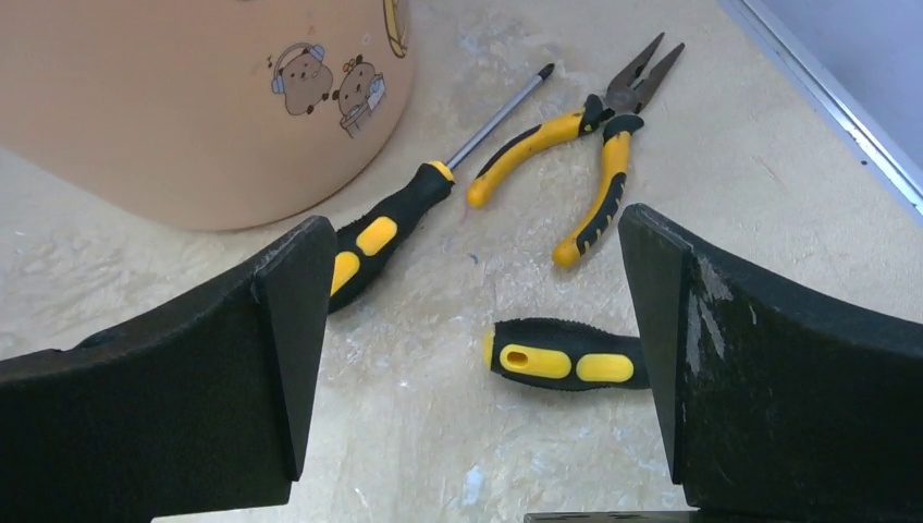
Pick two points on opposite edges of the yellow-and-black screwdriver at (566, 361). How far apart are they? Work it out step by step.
Real size ≈ 3.3 cm
Opposite edges: (563, 390), (572, 321)
Size in the image = √((572 - 563)² + (390 - 321)²) = 70 px
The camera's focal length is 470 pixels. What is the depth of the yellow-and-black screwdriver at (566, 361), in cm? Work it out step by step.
Depth = focal length × real size / size in the image = 470 × 3.3 / 70 = 22.2 cm
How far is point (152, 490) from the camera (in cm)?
6.2
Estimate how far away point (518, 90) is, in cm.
33.3
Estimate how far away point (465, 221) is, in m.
0.291
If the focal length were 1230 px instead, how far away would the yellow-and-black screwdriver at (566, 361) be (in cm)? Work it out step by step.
Depth = focal length × real size / size in the image = 1230 × 3.3 / 70 = 58.0 cm
